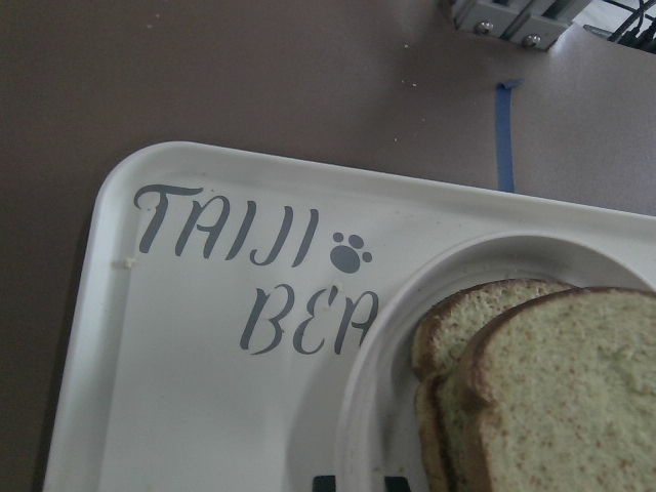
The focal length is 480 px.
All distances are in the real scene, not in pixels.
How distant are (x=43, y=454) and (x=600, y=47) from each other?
1.236 feet

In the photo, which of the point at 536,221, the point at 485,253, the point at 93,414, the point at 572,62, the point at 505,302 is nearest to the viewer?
the point at 93,414

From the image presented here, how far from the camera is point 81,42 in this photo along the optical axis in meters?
0.217

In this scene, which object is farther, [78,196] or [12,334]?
[78,196]

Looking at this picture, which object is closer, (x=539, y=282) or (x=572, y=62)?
(x=539, y=282)

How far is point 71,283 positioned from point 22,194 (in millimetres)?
42

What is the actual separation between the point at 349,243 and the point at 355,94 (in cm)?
8.2

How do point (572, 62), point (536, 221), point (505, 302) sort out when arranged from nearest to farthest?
point (505, 302) → point (536, 221) → point (572, 62)

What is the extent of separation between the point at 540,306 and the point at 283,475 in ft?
0.384

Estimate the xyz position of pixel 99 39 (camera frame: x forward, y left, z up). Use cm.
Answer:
(22.0, 10.6, 9.7)

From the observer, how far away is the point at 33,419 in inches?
6.73

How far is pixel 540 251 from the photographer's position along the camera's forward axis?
0.230 metres

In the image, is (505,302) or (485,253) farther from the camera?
(485,253)

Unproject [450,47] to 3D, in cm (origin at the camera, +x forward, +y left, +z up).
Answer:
(27.6, -7.1, 11.7)

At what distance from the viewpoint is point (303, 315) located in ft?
0.679

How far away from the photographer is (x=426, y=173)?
246 millimetres

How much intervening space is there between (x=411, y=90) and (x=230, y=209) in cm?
12.2

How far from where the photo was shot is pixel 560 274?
235 mm

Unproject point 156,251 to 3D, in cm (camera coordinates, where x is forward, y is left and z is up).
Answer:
(19.7, 7.1, -0.1)

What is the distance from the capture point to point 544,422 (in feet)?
0.528

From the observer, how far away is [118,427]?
17.6 cm

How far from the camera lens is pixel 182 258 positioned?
7.86 inches

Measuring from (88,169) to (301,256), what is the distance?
0.320 feet
